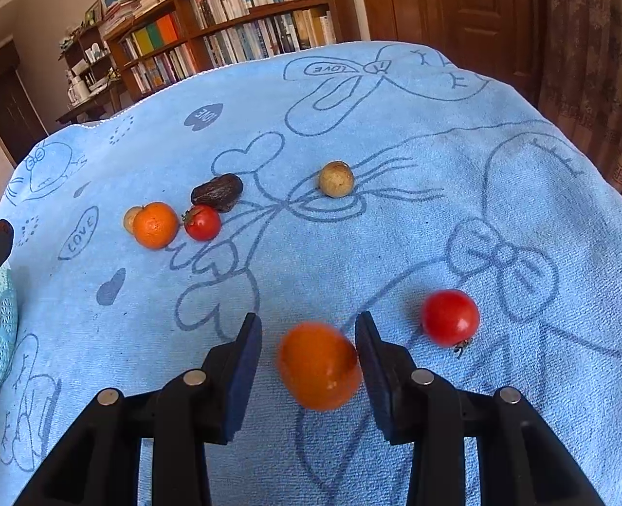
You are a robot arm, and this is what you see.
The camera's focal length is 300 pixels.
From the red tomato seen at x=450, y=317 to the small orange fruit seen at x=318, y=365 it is 2.5 in.
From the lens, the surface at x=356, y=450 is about 4.4 in away.
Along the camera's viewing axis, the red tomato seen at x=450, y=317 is 4.8 in out.
